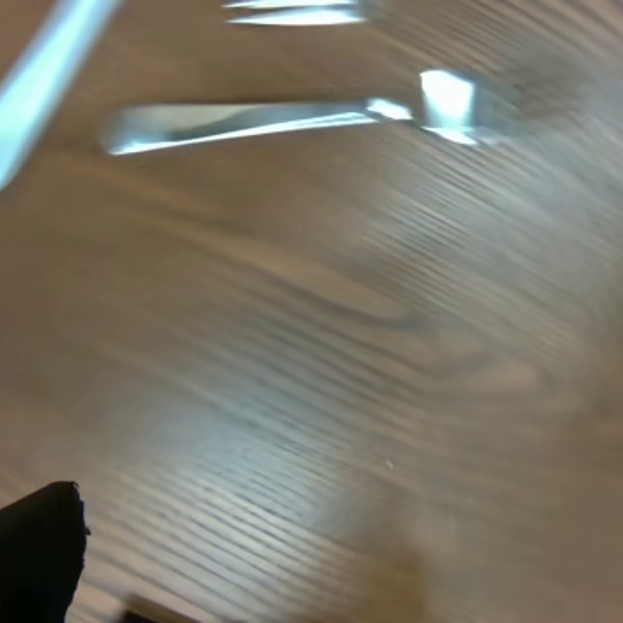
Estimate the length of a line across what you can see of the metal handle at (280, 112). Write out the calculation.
Actual span ≈ 11.7 cm
Edge pixels: (103, 134), (383, 100)
Span in the image = √((383 - 103)² + (134 - 100)²) = 282 px
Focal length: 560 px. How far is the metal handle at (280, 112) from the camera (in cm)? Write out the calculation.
Distance from the camera = focal length × actual span / span in the image = 560 × 11.7 / 282 = 23.2 cm
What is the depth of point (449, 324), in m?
0.253
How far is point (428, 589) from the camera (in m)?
0.284
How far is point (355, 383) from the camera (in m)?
0.259
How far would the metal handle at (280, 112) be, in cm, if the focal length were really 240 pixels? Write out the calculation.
Distance from the camera = focal length × actual span / span in the image = 240 × 11.7 / 282 = 10.0 cm
